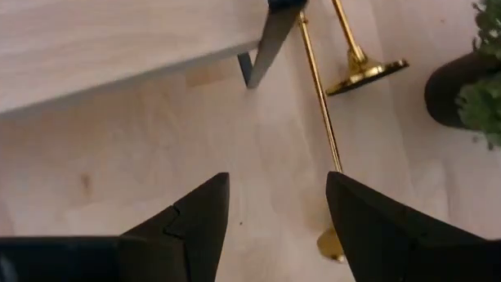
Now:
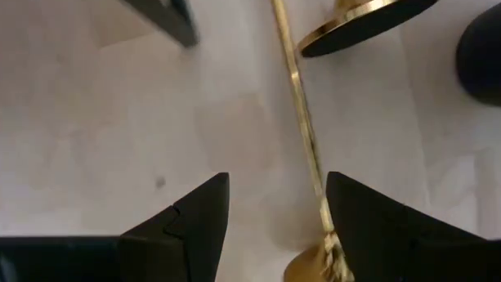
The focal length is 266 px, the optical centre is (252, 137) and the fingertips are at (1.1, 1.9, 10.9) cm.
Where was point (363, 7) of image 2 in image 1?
[367, 72]
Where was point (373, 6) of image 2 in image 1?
[372, 72]
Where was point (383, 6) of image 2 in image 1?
[378, 73]
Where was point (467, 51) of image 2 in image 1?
[431, 92]
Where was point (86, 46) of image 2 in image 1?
[181, 86]
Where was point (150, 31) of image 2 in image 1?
[227, 77]
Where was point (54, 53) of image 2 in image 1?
[159, 91]
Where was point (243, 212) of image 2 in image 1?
[285, 201]
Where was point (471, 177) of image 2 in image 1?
[441, 177]
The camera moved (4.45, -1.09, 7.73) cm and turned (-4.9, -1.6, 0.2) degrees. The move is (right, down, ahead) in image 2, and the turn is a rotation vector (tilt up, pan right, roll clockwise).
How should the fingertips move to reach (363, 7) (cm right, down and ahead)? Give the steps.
Match in image 1: (367, 72)
Lens distortion: small
Corrected for the turn = (367, 72) rotated by (4.9, 1.6, -0.2) degrees = (379, 46)
Disparity in y = 46 − 7 = 39 px
Pixels from centre = 46 − 137 = -91 px
Depth = (focal length × move down − pixels from centre × move ahead) ÷ disparity = (266 × (-1.09) − (-91) × 7.73) ÷ 39 = (-289.94 − (-703.43)) ÷ 39 = 413.49 ÷ 39 = 10.6 cm
Right of the camera = (x − centre x) × depth ÷ focal length = (363 − 252) × 10.6 ÷ 266 = 4.4 cm
Down from the camera = (y − centre y) × depth ÷ focal length = (7 − 137) × 10.6 ÷ 266 = -5.2 cm
Offset = (right, down, depth) − fingertips = (4.4, -5.2, 10.6) − (1.1, 1.9, 10.9) = (3.3, -7.1, -0.3) cm
Between the fingers? no
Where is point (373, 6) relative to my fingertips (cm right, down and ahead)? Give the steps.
Match in image 1: (372, 72)
Lens distortion: small
Corrected for the turn = (372, 72) rotated by (4.9, 1.6, -0.2) degrees = (384, 46)
Disparity in y = 46 − 6 = 40 px
Pixels from centre = 46 − 137 = -91 px
Depth = (focal length × move down − pixels from centre × move ahead) ÷ disparity = (266 × (-1.09) − (-91) × 7.73) ÷ 40 = (-289.94 − (-703.43)) ÷ 40 = 413.49 ÷ 40 = 10.3 cm
Right of the camera = (x − centre x) × depth ÷ focal length = (373 − 252) × 10.3 ÷ 266 = 4.7 cm
Down from the camera = (y − centre y) × depth ÷ focal length = (6 − 137) × 10.3 ÷ 266 = -5.1 cm
Offset = (right, down, depth) − fingertips = (4.7, -5.1, 10.3) − (1.1, 1.9, 10.9) = (3.6, -7.0, -0.6) cm
Between the fingers? no
